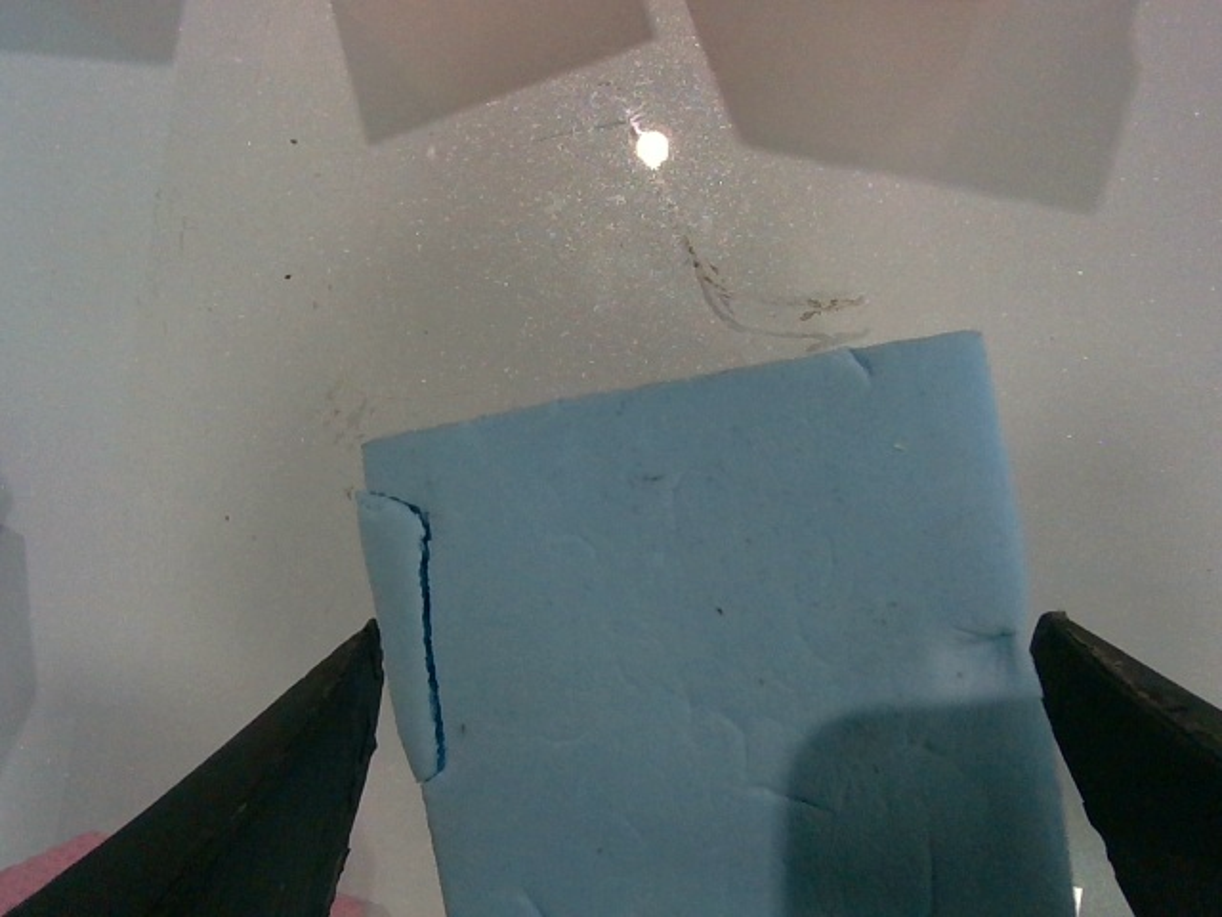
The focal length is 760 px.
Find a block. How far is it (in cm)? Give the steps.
Position in the image: (711, 673)
Opposite edges: (397, 718), (1024, 622)
Apparent size = sqrt((1024 - 397)^2 + (718 - 622)^2) = 634 px
Real size: about 6.3 cm
Depth = focal length * real size / apparent size = 760 * 6.3 / 634 = 7.6 cm
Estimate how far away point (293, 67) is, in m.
0.16
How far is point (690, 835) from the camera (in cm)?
7.5
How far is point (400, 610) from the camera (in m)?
0.08
